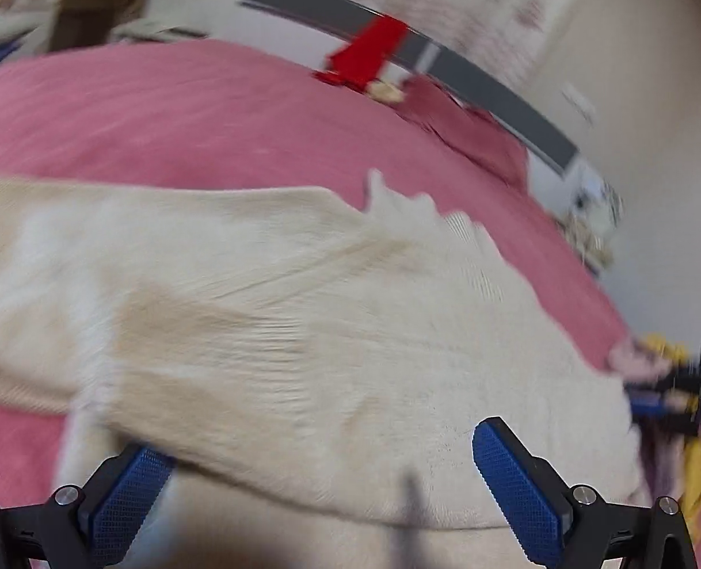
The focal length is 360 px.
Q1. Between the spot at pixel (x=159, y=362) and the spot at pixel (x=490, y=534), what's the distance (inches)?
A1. About 6.4 in.

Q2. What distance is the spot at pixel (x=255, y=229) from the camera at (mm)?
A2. About 184 mm.

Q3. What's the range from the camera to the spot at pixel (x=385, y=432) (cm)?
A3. About 14.0 cm.

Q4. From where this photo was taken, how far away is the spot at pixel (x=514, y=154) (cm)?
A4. About 139.9 cm.

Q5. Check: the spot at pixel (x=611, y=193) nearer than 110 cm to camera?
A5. Nope.

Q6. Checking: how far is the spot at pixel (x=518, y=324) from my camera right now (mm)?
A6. About 302 mm.

